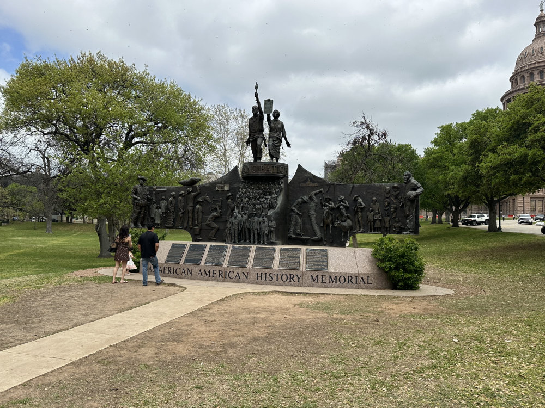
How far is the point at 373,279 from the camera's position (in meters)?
11.8

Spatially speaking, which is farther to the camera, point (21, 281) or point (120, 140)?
point (120, 140)

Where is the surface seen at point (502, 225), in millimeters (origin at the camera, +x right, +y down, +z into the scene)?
(29003, 2718, 47844)

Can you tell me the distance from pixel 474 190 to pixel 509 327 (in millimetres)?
23847

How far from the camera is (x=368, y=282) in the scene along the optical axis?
1181 cm

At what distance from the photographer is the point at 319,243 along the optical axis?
14578 millimetres

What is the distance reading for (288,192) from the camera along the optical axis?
15133 mm

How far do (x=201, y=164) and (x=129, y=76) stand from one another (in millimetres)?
7503

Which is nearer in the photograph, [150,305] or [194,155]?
[150,305]

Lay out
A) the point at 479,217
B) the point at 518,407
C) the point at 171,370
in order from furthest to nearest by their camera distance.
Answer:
the point at 479,217, the point at 171,370, the point at 518,407

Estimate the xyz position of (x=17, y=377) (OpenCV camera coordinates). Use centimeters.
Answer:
(-324, 220, 480)

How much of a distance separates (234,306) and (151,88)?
20604 mm

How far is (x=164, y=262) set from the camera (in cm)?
1402

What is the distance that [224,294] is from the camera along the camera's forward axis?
10562mm

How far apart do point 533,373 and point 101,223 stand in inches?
994

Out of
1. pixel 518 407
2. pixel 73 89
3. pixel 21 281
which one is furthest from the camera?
pixel 73 89

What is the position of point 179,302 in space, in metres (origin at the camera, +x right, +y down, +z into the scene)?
(-2.31, 2.46, 9.41)

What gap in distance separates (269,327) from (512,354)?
12.8 feet

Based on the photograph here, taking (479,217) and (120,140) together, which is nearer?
(120,140)

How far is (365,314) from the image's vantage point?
8.23 metres

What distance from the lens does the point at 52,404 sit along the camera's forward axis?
4070 mm

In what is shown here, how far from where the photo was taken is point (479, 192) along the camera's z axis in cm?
2917

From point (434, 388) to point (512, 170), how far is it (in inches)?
723
